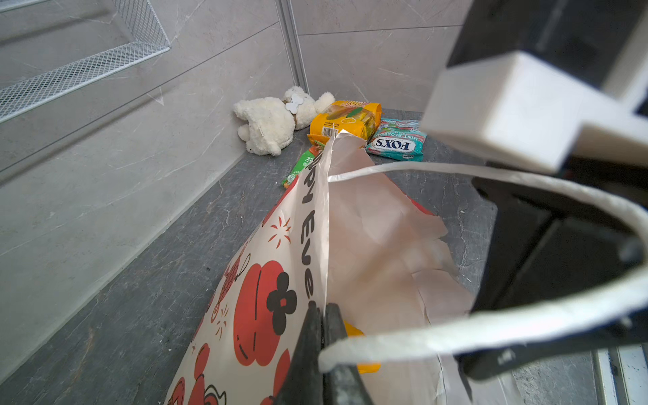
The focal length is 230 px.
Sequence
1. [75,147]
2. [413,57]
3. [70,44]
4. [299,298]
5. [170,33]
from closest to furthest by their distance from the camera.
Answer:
[299,298], [70,44], [75,147], [170,33], [413,57]

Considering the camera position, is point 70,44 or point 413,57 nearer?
point 70,44

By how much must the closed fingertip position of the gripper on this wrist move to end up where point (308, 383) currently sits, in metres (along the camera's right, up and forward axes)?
(-0.003, 0.002, -0.033)

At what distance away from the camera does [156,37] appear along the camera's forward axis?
1.203 feet

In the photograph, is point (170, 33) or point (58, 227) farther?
point (170, 33)

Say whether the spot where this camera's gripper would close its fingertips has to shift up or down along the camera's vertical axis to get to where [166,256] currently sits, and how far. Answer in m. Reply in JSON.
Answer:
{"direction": "down", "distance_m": 0.071}

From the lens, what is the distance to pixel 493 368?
0.106 metres

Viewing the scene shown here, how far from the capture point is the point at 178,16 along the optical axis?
469 mm

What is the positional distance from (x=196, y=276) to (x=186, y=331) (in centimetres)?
8.6

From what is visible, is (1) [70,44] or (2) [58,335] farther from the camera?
(2) [58,335]

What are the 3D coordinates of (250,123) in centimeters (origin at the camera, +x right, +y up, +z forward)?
(-18.3, 15.9, 56.5)

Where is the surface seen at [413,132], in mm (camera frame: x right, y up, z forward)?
(212, 130, 536)

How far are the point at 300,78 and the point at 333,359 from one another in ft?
2.840

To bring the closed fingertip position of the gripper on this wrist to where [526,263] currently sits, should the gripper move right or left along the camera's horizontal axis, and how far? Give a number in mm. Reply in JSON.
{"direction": "right", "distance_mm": 87}

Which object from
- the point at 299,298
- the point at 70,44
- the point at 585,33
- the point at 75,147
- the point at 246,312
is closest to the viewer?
the point at 585,33

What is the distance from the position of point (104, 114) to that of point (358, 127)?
0.492m

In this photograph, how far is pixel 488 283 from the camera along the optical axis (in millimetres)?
107

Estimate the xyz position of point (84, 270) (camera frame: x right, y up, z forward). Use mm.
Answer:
(-453, -139, 428)

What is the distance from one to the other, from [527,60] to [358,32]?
0.716 m

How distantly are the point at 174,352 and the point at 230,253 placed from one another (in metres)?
0.155

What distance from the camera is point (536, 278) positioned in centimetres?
9.2

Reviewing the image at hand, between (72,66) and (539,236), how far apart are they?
56.9cm

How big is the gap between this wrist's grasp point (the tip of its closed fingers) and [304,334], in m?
0.018

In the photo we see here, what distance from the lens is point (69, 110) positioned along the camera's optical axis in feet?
1.208

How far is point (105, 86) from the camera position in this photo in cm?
39.7

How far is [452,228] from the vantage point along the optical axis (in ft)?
1.284

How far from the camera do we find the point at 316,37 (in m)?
0.713
